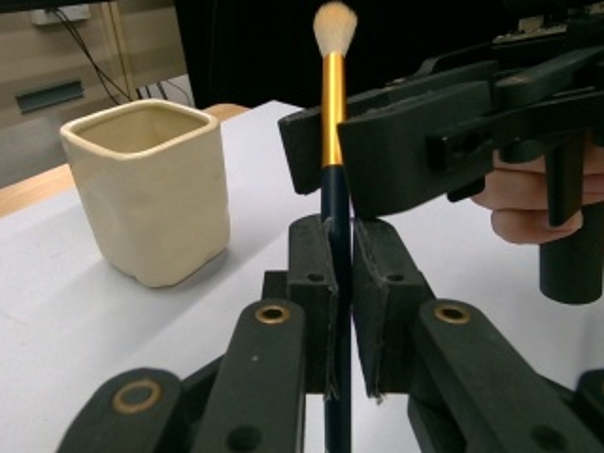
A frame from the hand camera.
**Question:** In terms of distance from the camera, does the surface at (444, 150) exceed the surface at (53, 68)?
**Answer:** No.

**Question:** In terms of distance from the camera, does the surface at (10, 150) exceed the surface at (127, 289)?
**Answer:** Yes.

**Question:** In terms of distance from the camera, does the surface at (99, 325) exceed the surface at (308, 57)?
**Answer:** No.

